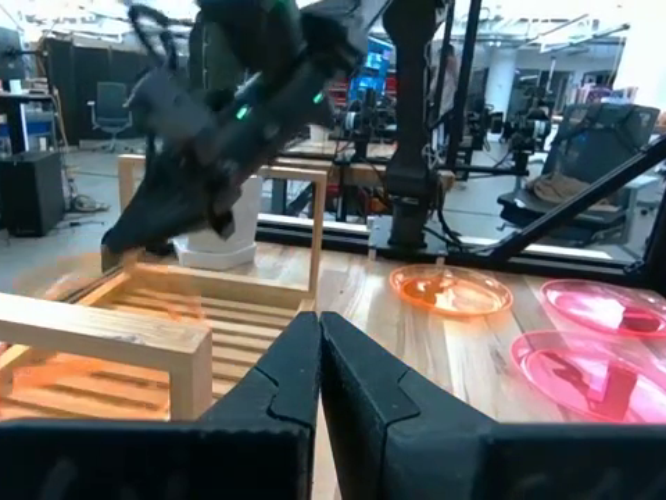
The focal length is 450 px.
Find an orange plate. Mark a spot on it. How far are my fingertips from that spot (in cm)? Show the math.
Where the fingertips would meet: pixel (323, 332), depth ~ 11.0 cm
Orange plate: pixel (455, 292), depth ~ 62.5 cm
Ahead = object depth - fingertip depth = 62.5 - 11.0 = 51.5 cm
Right of the fingertips ~ 23.2 cm
Down from the fingertips ~ 3.5 cm
Total distance = sqrt(ahead**2 + right**2 + down**2) = sqrt(51.5**2 + 23.2**2 + 3.5**2) = 56.6 cm
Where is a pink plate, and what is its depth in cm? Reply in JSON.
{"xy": [616, 386], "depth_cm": 42.9}
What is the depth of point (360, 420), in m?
0.07
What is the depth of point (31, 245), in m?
3.31
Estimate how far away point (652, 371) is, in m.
0.46
